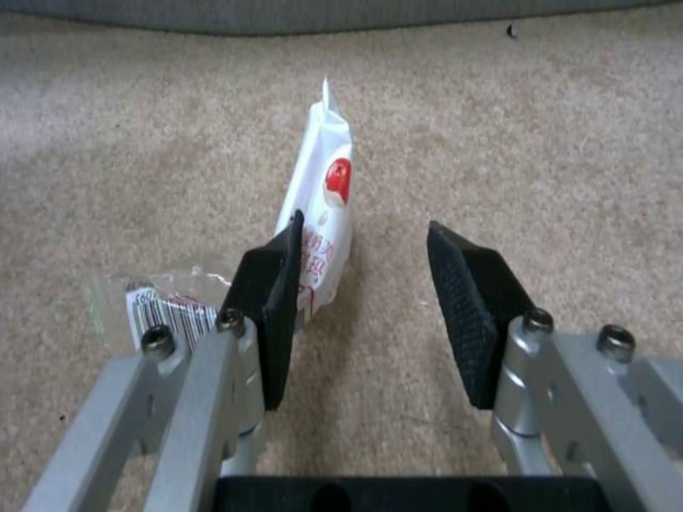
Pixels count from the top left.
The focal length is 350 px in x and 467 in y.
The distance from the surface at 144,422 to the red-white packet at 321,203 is 0.08 metres.
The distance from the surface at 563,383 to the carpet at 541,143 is 0.21 metres.
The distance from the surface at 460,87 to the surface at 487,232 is 0.12 metres.
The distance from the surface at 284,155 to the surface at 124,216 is 0.10 metres.
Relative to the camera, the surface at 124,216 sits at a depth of 0.20 metres.
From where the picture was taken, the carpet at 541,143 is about 0.24 metres away.
